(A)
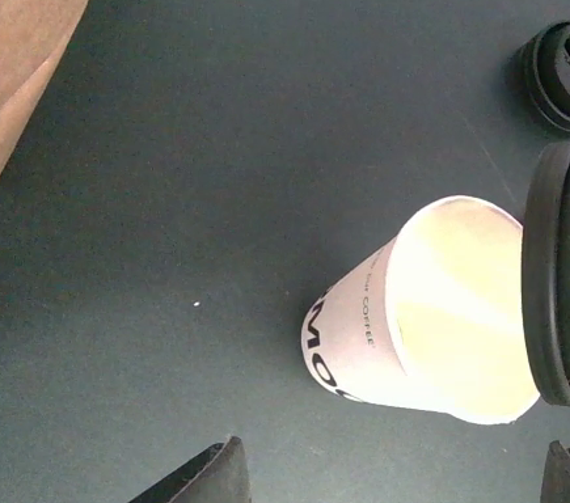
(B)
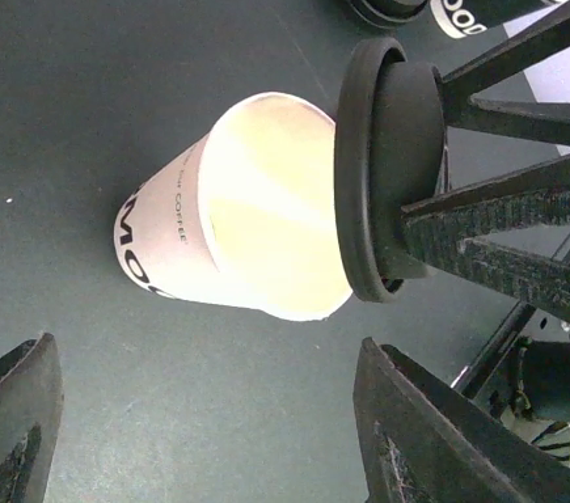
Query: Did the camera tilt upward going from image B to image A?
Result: yes
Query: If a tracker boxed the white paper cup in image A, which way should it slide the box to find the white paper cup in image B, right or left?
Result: left
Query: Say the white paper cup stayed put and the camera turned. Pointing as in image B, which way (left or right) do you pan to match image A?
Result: left
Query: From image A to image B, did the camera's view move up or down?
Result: down
